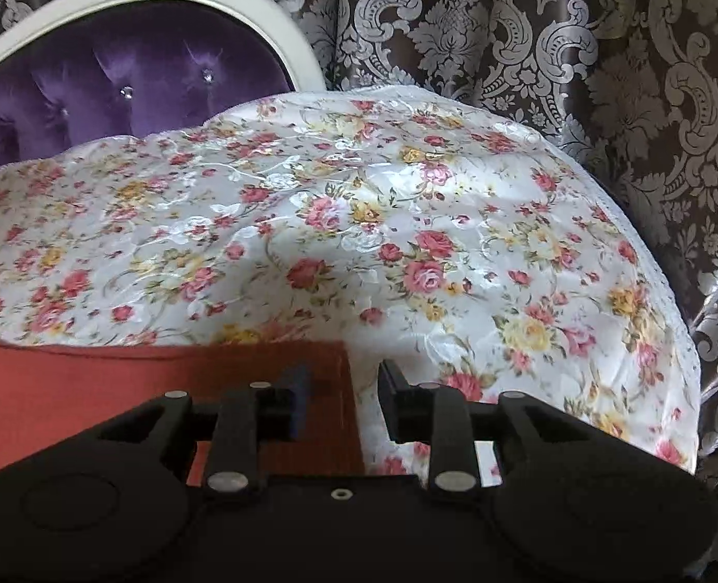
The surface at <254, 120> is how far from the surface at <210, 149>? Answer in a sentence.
The distance separating the surface at <210, 149> and the surface at <254, 120> is roughly 6.7cm.

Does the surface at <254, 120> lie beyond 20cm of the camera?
Yes.

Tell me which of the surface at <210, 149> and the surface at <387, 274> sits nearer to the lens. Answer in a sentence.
Depth-wise, of the surface at <210, 149> and the surface at <387, 274>, the nearer is the surface at <387, 274>.

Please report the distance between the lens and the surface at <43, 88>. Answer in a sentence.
The depth of the surface at <43, 88> is 30.7cm.

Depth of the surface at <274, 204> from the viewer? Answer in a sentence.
The camera depth at the surface at <274, 204> is 26.8cm.

